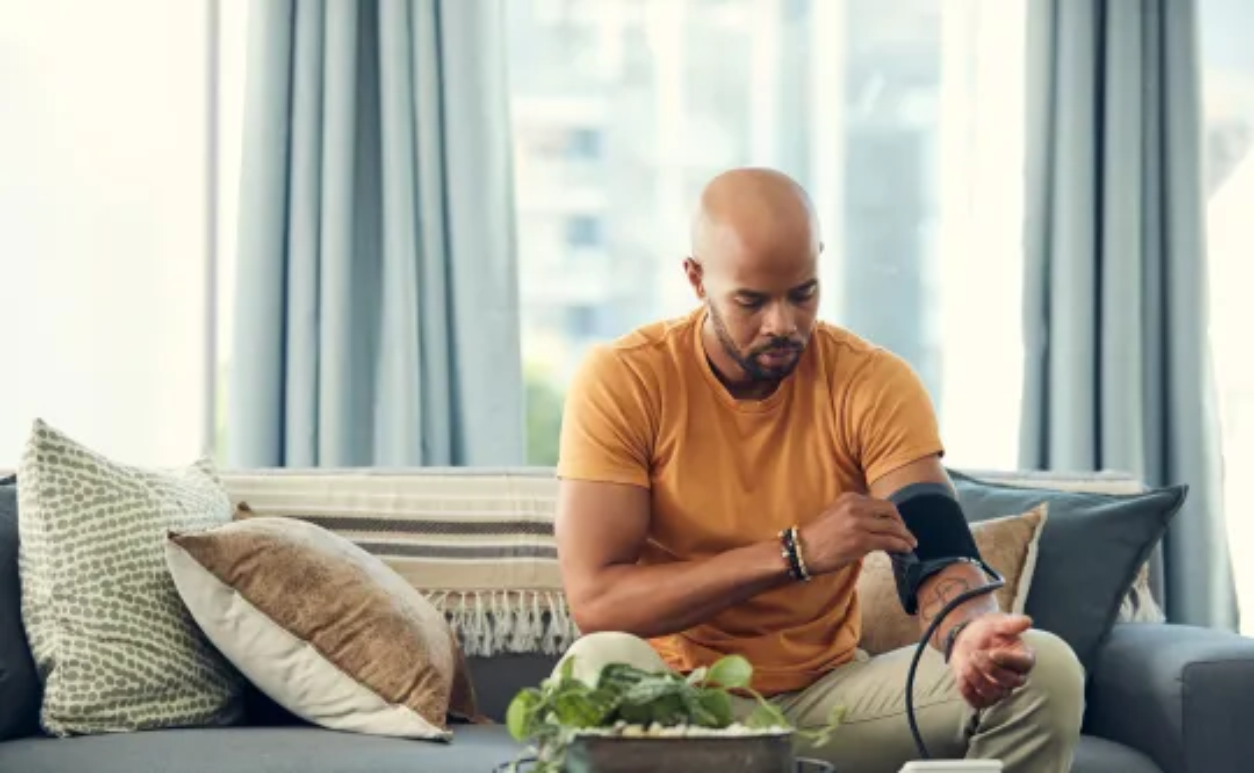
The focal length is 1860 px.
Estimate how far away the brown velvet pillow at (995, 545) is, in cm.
299.6
